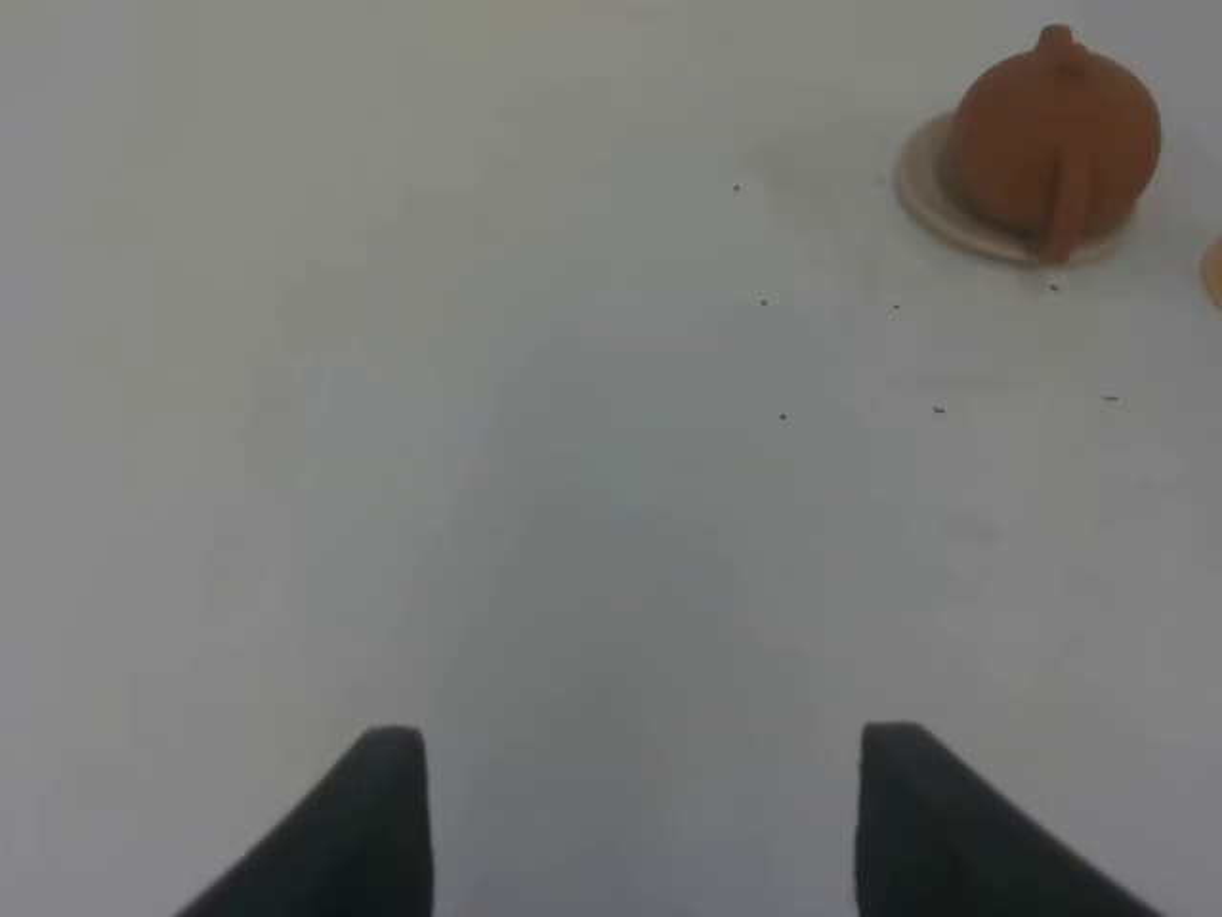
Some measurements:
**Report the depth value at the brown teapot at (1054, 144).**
Roughly 0.491 m.

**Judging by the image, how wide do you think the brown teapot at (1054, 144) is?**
Roughly 0.084 m.

